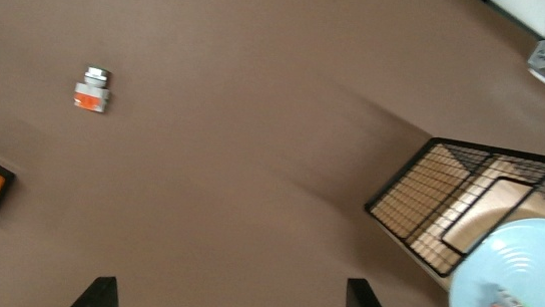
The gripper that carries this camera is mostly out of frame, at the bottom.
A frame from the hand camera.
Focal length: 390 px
Operator: how far sideways is the plate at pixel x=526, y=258 from the tool tip
Robot: The left/right displacement of the plate relative to the tool tip is 0.330 m right.
Operator: Suppose you drive the end effector forward by 0.7 m. Would you still come up short of the plate?
Robot: No.
